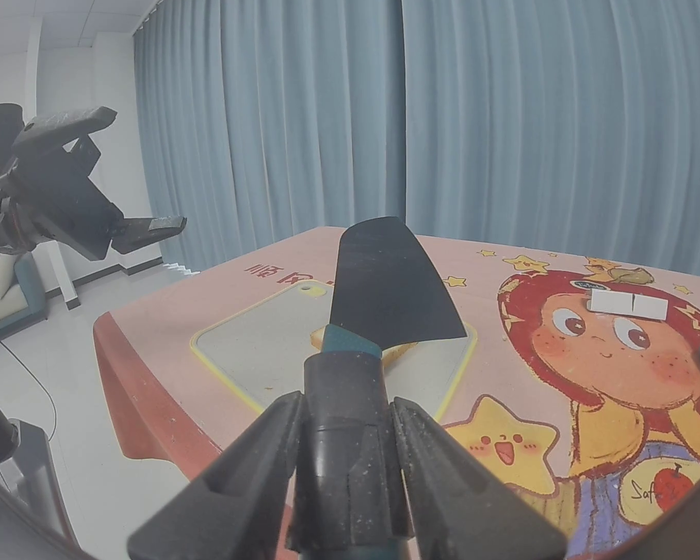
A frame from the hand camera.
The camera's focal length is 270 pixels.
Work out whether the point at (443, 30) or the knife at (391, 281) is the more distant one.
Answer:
the point at (443, 30)
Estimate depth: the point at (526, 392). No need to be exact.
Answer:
about 18 cm
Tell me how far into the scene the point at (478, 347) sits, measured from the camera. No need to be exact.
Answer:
about 24 cm
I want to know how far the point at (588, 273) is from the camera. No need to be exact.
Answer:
about 36 cm
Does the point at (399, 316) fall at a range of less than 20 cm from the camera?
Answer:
yes
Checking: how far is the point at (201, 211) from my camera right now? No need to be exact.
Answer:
about 201 cm
